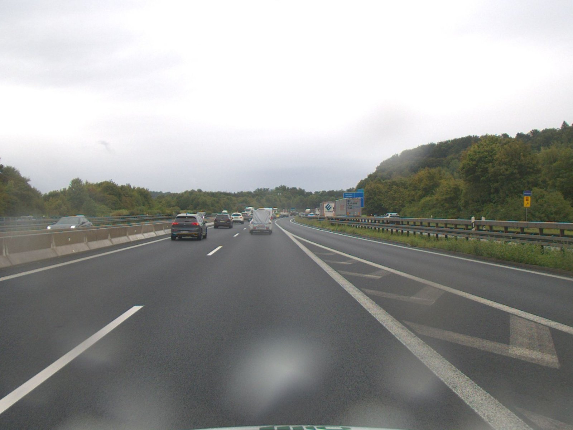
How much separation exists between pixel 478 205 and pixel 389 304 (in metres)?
59.6

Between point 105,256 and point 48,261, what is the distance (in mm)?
2589

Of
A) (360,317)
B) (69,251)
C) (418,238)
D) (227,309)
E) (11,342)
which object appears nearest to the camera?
(11,342)

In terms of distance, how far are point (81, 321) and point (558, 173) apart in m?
72.1

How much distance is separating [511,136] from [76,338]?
66626mm

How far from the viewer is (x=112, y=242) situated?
25976 mm

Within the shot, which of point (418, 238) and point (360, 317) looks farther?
point (418, 238)

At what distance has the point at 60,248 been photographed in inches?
776

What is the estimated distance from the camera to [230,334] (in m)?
7.37

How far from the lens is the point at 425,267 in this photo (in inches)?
668

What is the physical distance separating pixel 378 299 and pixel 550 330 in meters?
3.33

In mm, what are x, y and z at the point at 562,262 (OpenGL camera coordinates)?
(7912, -1302, -16742)

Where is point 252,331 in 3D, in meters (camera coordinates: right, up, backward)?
(-0.44, -1.44, -7.47)

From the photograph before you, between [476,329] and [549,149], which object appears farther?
[549,149]

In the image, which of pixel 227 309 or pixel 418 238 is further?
pixel 418 238

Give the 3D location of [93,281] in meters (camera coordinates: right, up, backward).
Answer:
(-4.37, -1.43, -13.01)

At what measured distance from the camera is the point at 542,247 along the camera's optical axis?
766 inches

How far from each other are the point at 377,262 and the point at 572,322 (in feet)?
33.3

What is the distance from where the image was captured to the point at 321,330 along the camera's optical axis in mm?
7692

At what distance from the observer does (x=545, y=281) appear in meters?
13.8

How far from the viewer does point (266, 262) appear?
1837cm

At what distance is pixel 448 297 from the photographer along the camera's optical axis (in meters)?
10.7

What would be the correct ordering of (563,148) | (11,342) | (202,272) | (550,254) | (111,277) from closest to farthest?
(11,342)
(111,277)
(202,272)
(550,254)
(563,148)
